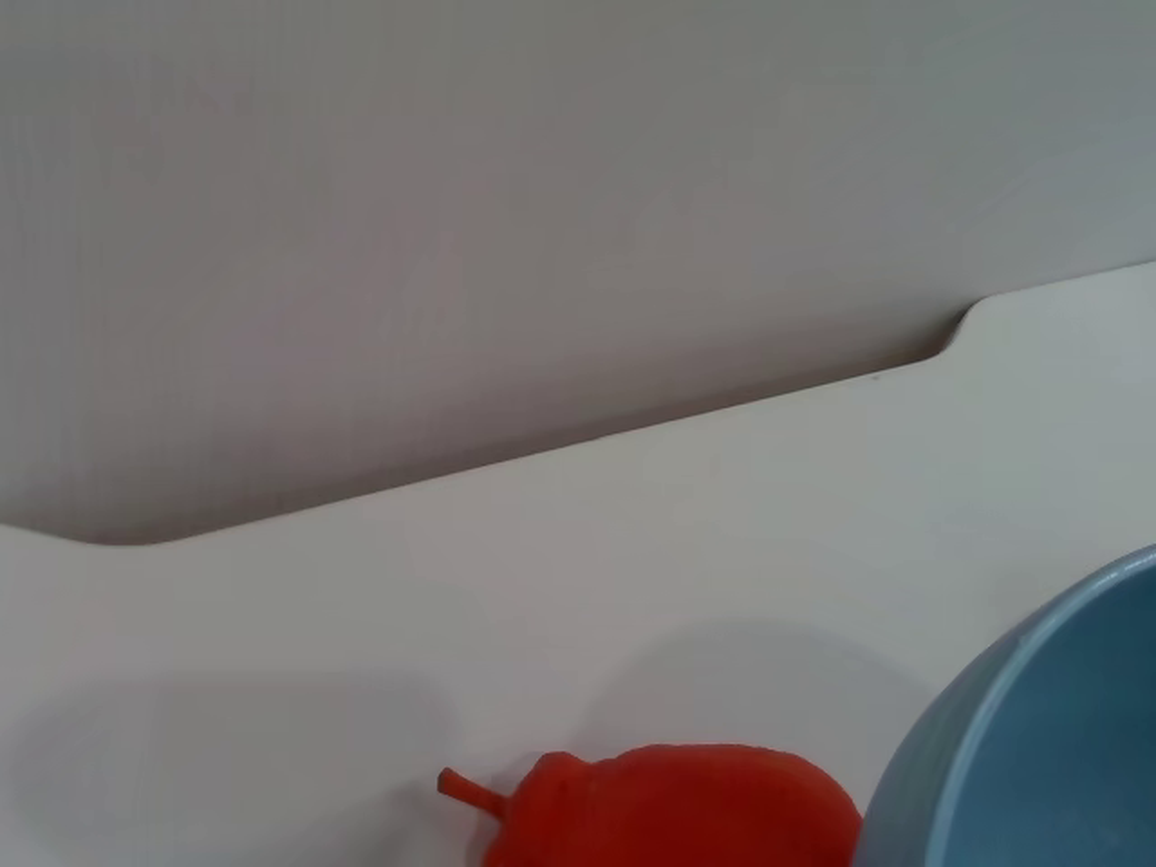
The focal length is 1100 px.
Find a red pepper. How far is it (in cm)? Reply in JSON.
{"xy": [719, 804], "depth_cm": 23.6}
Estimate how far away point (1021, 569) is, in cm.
38.0
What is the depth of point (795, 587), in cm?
35.2
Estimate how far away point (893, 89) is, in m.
0.34
